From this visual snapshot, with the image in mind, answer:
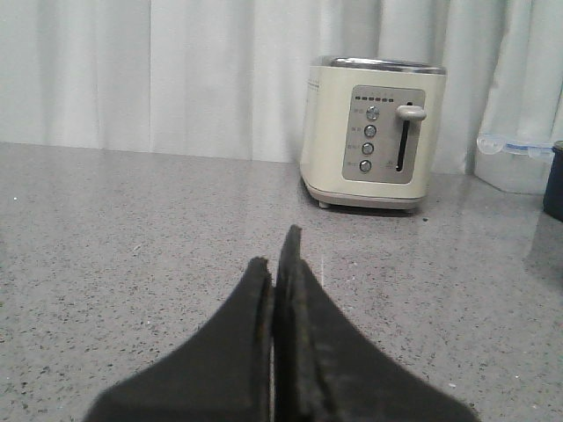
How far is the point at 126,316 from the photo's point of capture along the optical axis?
0.295 m

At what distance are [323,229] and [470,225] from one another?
18.9cm

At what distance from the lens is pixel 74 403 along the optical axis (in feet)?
0.722

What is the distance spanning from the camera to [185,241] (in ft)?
1.380

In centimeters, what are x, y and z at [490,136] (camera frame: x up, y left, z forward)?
(9.3, -35.4, 73.9)

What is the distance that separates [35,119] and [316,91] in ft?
1.716

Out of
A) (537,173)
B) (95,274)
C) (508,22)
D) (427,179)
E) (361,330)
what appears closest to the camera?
(361,330)

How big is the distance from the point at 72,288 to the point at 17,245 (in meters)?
0.105

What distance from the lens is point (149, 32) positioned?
2.336 ft

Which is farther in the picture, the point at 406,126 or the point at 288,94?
the point at 288,94

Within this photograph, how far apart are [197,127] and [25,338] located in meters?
0.537

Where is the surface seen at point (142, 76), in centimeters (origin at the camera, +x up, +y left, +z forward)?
(19.4, 23.6, 73.3)

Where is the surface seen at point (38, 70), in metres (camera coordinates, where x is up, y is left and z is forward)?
(0.202, 0.409, 0.729)

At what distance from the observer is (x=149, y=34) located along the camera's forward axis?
71.2 centimetres

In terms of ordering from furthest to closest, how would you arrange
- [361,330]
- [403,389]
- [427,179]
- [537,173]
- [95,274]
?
[537,173] → [427,179] → [95,274] → [361,330] → [403,389]

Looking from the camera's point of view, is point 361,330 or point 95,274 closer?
point 361,330

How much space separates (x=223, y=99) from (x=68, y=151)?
0.281 metres

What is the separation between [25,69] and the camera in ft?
2.388

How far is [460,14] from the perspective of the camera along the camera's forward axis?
70.1cm

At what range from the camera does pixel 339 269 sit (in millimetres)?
383

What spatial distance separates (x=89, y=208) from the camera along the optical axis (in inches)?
19.20

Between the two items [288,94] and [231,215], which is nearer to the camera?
[231,215]

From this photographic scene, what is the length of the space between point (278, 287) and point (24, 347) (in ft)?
0.700
